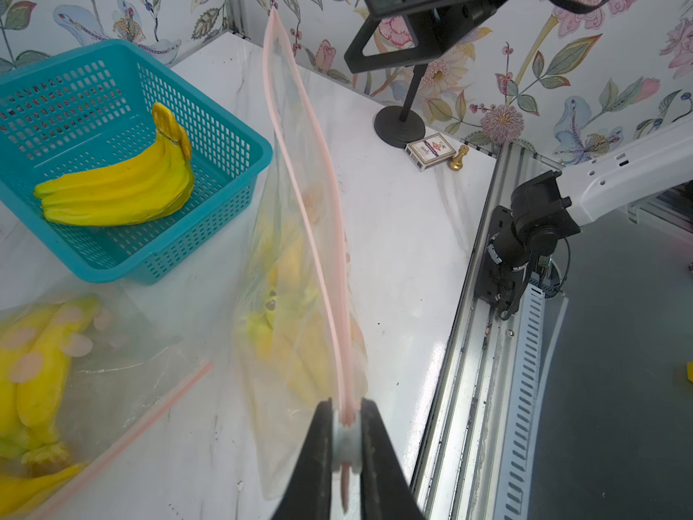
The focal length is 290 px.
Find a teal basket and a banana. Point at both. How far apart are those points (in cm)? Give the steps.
Teal basket: pixel (57, 118), depth ≈ 44.8 cm
Banana: pixel (37, 392), depth ≈ 25.5 cm
Gap across the image ≈ 35.5 cm
Depth gap = 44.8 − 25.5 = 19.3 cm
Distance = √(gap across the image² + depth gap²) = √(35.5² + 19.3²) = 40.4 cm
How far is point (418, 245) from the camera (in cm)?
50.2
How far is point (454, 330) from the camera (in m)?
0.442
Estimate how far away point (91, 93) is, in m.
0.470
